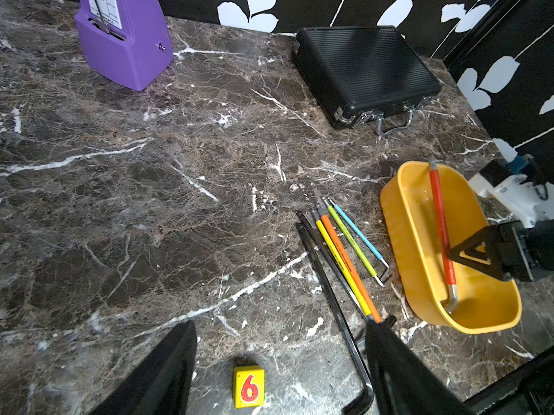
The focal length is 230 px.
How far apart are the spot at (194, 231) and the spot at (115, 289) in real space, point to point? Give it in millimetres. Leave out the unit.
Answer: 102
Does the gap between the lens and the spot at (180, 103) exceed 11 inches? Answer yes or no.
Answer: Yes
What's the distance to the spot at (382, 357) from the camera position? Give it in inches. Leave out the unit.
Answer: 3.0
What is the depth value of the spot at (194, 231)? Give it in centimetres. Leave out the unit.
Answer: 31.5
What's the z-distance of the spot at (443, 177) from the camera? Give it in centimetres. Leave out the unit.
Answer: 40.4
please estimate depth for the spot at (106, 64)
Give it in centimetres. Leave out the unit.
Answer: 35.4
